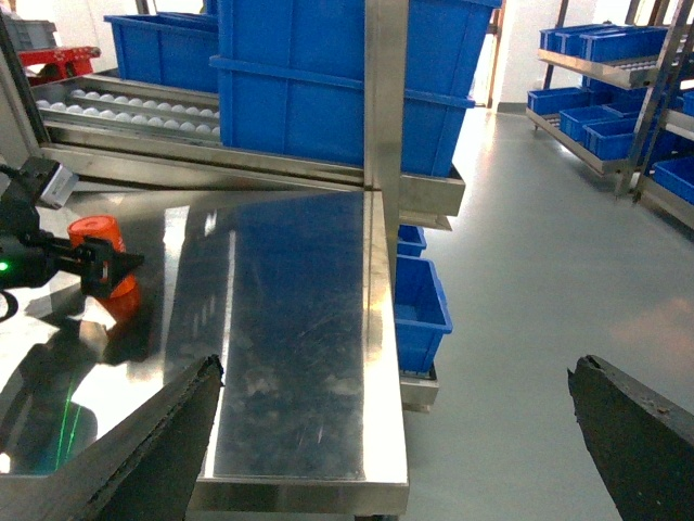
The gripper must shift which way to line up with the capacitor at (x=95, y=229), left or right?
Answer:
left
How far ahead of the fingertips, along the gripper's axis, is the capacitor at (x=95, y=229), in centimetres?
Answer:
32.8
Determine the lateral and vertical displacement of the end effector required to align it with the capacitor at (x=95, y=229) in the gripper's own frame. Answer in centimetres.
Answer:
28.4 to the left and 11.8 down
